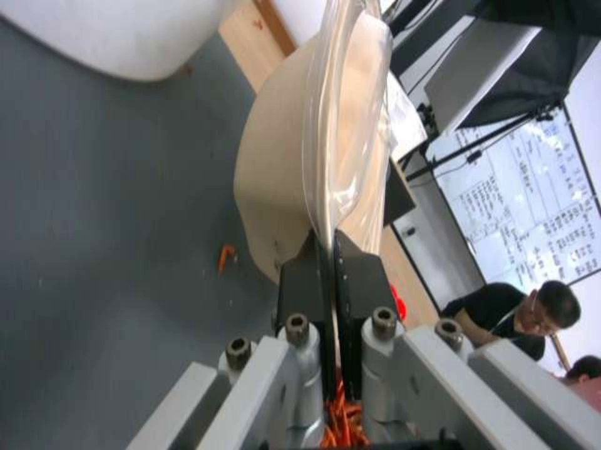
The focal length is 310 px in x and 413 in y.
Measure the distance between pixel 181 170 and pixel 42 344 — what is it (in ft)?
0.380

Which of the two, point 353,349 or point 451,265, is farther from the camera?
point 451,265

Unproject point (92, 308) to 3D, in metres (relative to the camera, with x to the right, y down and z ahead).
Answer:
(-0.092, 0.027, 0.135)

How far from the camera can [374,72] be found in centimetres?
17.1

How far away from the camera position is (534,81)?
3.380 feet

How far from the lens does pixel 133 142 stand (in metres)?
0.188

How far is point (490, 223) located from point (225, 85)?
2590mm

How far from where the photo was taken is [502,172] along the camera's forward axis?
2.214 m

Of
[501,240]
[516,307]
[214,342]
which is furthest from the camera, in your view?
[501,240]

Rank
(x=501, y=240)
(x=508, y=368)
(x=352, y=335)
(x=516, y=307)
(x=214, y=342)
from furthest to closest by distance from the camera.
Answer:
(x=501, y=240) > (x=516, y=307) > (x=214, y=342) > (x=352, y=335) > (x=508, y=368)

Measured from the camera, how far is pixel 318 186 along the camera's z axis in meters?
0.127

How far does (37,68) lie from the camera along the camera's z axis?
156 mm

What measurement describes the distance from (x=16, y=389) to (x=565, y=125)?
2.765m

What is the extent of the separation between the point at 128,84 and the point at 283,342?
187 mm

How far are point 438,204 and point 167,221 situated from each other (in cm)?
272.1

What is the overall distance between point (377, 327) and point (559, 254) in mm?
3018

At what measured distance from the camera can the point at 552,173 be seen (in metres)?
2.157

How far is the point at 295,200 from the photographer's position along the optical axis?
14.6cm

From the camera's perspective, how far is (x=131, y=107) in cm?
19.7

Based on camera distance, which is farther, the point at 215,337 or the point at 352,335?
the point at 215,337

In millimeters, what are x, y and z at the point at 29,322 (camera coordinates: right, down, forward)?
(-103, 27, 115)

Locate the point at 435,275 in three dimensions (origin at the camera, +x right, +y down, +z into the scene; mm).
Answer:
(1274, 341, 2860)

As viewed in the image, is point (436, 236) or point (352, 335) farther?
point (436, 236)
